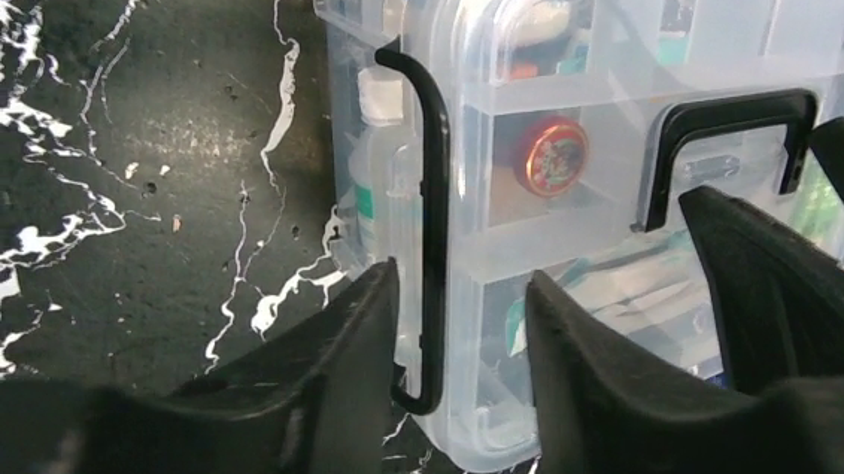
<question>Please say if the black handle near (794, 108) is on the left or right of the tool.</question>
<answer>Right.</answer>
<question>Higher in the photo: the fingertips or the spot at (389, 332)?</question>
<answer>The fingertips.</answer>
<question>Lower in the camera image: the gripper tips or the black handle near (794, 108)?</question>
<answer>The gripper tips.</answer>
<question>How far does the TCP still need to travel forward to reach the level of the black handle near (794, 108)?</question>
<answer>2.8 in.</answer>
